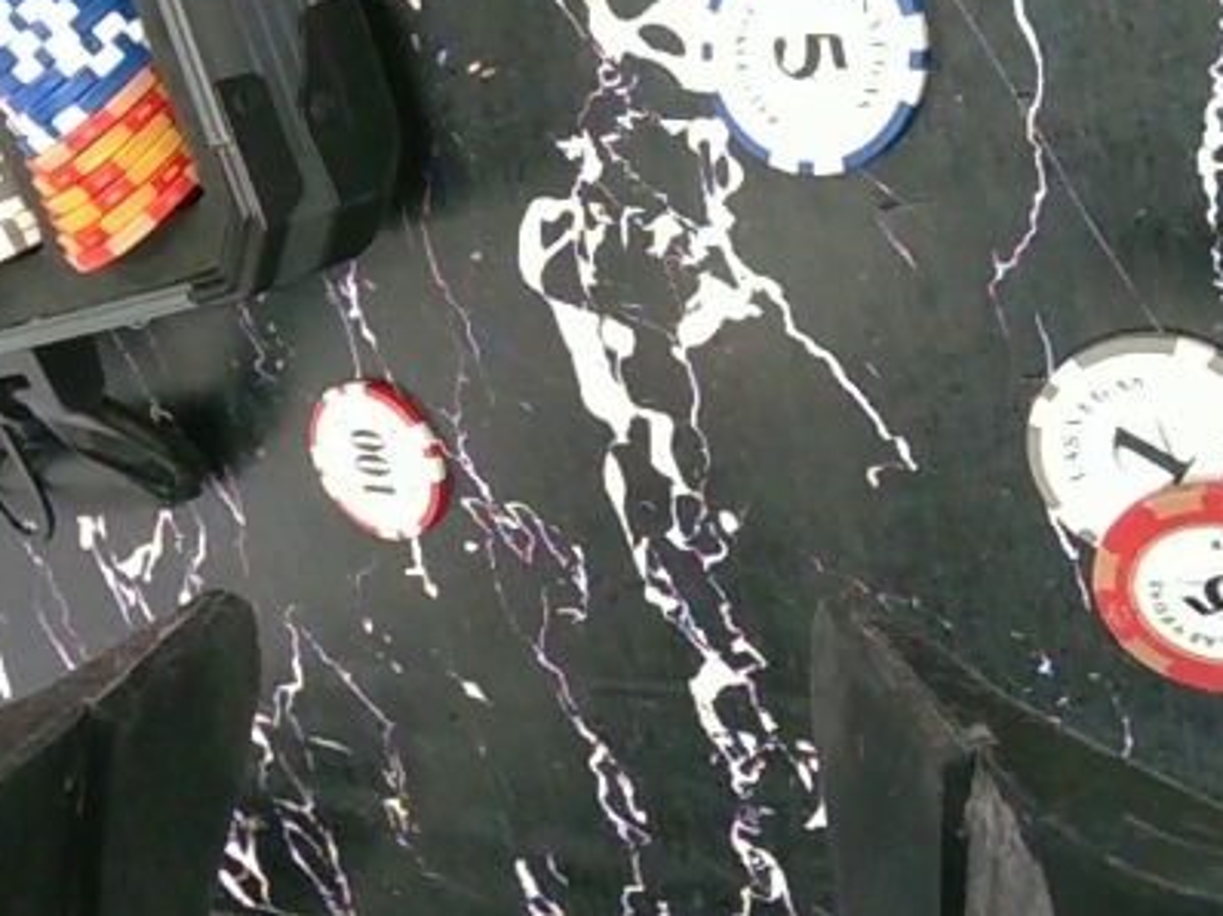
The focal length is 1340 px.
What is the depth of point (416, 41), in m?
0.265
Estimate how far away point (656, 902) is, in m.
0.331
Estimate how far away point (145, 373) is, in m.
0.358
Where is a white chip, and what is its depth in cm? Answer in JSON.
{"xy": [379, 459], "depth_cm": 31.7}
